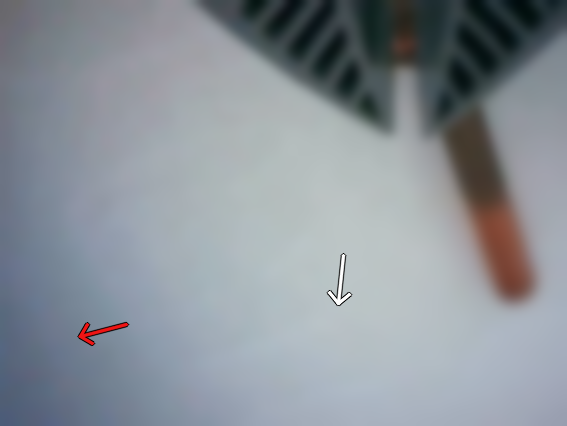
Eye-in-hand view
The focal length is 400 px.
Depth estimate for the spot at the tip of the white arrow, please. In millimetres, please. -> 168
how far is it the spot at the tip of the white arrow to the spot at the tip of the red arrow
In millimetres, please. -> 111
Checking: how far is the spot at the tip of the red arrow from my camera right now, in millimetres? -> 173
